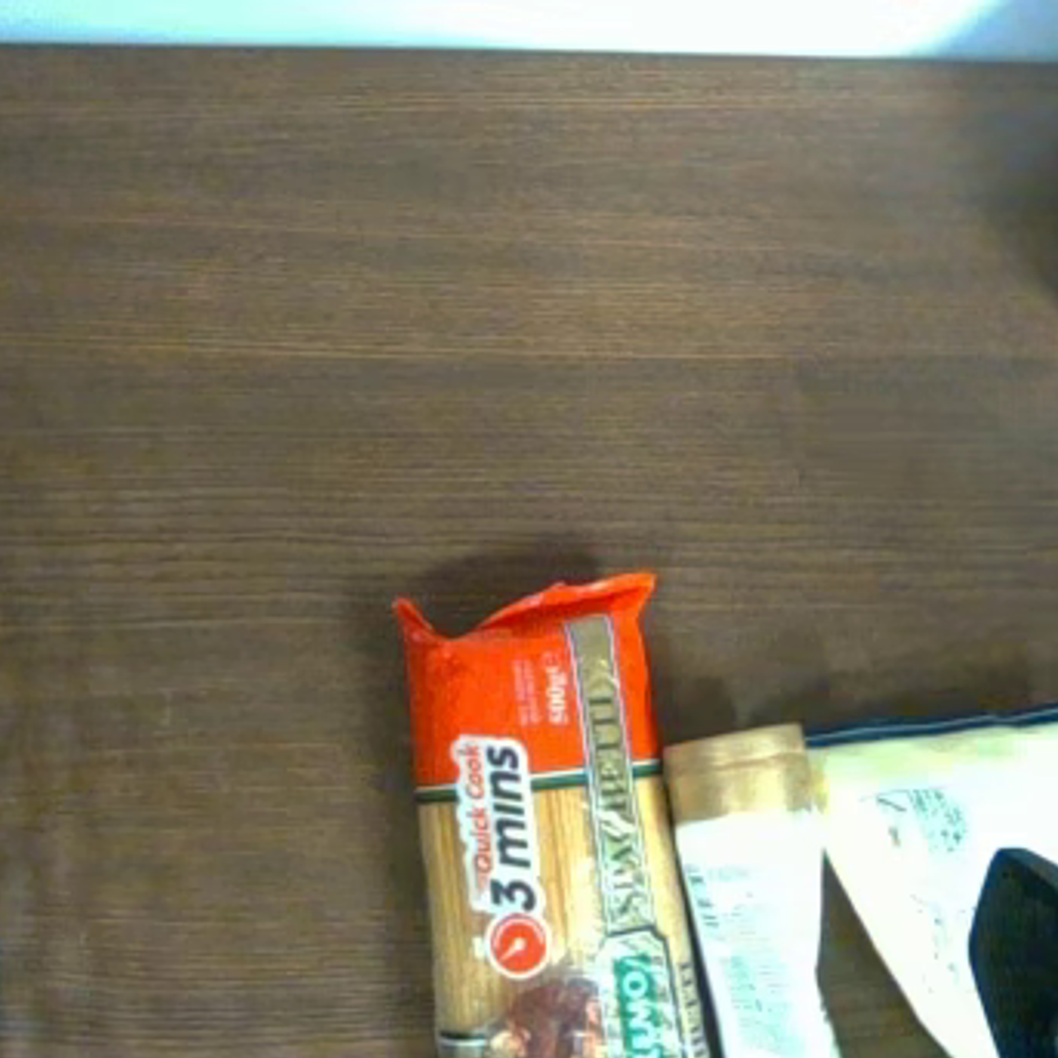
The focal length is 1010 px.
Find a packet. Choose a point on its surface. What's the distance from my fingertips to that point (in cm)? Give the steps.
Where the fingertips would meet: at (476, 911), depth ≈ 9.5 cm
Packet: at (569, 1004), depth ≈ 31.1 cm
Forward = object depth − fingertip depth = 31.1 − 9.5 = 21.6 cm
Right of the fingertips ≈ 2.7 cm
Down from the fingertips ≈ 10.6 cm
Distance = √(forward² + right² + down²) = √(21.6² + 2.7² + 10.6²) = 24.2 cm
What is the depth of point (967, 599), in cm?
39.3
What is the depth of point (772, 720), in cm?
37.5
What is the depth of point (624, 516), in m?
0.391
